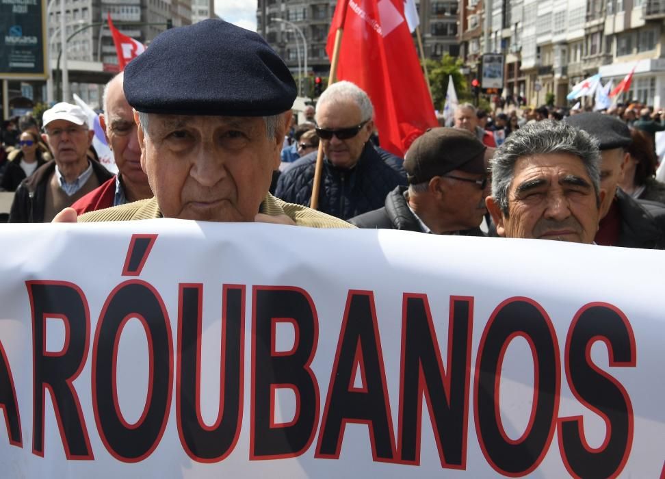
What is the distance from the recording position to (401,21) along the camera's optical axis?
6820 mm

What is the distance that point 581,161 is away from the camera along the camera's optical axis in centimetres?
263

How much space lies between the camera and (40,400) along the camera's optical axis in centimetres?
180

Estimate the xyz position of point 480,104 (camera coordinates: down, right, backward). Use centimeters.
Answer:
(-753, 826, -4859)

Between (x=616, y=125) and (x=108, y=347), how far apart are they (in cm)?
308

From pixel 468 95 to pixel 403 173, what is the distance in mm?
61470

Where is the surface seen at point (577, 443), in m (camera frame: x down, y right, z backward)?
(0.40, 0.48, -1.71)

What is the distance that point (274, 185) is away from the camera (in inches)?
239

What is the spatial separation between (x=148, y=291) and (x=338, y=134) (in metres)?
3.64

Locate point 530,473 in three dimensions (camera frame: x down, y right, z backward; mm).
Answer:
(461, 389, -1713)

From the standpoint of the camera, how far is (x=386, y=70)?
6.77m

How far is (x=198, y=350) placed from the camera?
5.86 feet

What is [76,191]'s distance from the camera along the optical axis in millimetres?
5371

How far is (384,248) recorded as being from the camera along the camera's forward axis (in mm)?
1842

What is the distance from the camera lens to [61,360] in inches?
71.2

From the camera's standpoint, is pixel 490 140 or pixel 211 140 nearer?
pixel 211 140

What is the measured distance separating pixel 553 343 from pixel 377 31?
5.30 metres

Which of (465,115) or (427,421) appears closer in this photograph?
(427,421)

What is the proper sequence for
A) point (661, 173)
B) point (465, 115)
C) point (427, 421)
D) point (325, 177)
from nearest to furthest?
1. point (427, 421)
2. point (325, 177)
3. point (661, 173)
4. point (465, 115)

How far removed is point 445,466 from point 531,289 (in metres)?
0.40

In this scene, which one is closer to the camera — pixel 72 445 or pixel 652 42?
pixel 72 445

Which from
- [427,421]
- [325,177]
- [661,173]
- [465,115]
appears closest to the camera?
[427,421]

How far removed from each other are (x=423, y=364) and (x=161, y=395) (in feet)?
1.76
